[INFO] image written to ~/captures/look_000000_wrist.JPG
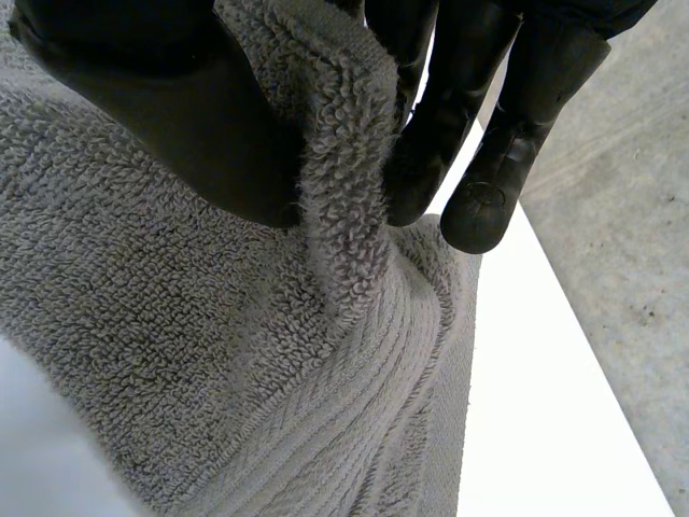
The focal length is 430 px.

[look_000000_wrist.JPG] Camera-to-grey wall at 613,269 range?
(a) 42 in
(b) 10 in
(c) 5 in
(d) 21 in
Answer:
d
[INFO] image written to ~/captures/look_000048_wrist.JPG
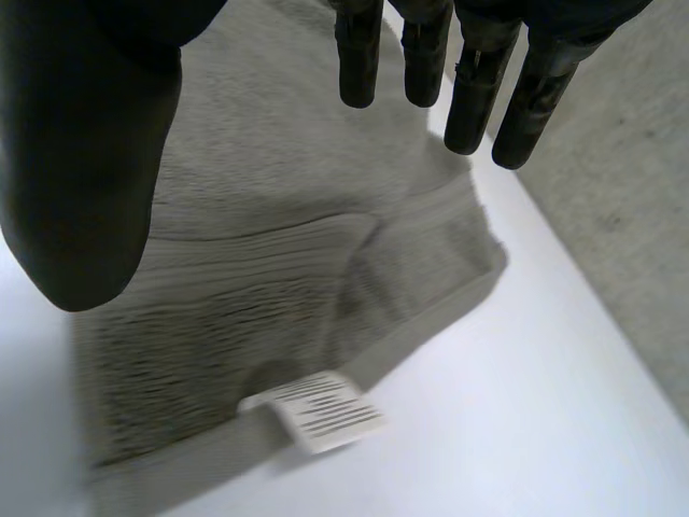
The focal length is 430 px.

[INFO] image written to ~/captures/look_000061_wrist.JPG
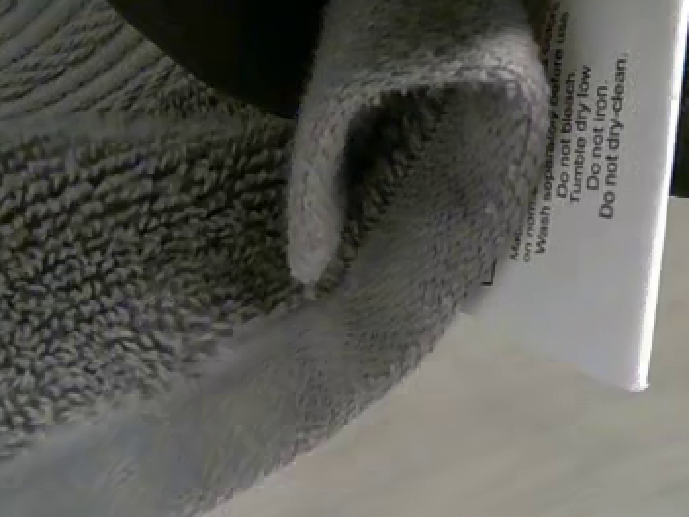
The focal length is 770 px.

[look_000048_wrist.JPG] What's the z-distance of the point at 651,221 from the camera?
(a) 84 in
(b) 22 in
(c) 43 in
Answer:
b
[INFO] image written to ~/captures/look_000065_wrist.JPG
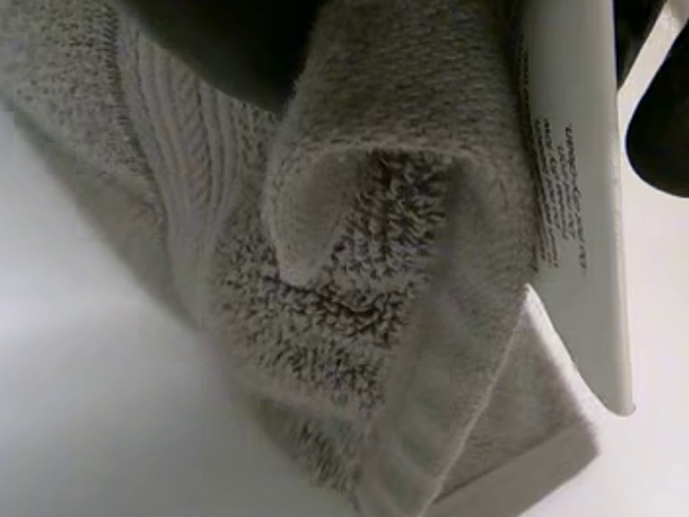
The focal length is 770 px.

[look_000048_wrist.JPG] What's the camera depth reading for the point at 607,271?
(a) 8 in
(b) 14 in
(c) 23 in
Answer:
c
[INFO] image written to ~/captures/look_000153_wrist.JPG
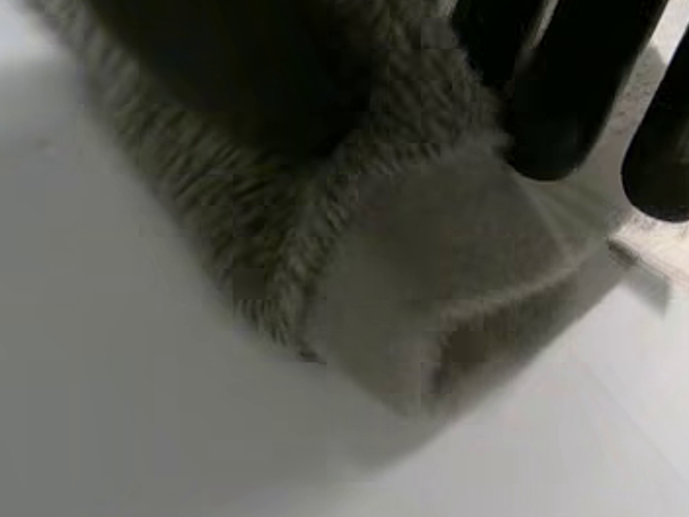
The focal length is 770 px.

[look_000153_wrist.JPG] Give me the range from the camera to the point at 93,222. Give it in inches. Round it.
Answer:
5 in.
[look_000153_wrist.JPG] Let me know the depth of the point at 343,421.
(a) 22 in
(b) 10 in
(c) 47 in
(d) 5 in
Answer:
d
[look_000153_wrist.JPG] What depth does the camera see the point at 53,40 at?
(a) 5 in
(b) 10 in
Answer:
a
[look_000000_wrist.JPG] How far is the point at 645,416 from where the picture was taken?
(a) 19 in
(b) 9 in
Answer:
a
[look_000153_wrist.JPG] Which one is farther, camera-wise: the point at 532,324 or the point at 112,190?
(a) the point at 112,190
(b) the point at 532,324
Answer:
b
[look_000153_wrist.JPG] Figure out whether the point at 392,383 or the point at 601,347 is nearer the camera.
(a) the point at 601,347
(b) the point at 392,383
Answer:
b
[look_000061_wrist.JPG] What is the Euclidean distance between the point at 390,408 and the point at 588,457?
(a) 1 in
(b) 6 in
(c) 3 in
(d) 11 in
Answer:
b
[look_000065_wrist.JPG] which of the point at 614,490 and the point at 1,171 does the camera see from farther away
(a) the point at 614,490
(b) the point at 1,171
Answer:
a
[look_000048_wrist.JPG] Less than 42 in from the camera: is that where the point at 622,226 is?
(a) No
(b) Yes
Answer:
b
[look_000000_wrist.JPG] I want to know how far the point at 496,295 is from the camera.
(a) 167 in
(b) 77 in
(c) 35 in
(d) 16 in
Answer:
d
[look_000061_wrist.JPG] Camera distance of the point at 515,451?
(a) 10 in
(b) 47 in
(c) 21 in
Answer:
c
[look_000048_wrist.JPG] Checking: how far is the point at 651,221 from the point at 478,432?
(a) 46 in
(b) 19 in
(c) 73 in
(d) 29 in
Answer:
b
